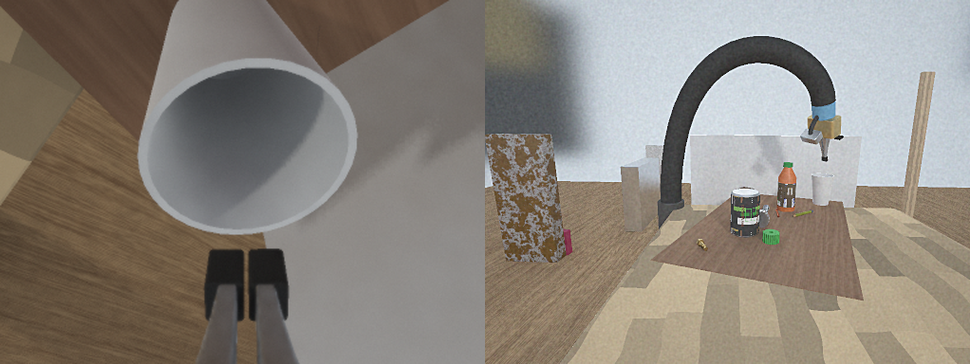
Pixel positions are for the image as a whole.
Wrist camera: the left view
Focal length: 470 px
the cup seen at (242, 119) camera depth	23.0 centimetres
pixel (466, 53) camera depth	53.8 centimetres
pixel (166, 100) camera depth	14.4 centimetres
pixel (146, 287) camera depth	178.6 centimetres
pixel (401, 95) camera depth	58.8 centimetres
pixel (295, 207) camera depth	18.7 centimetres
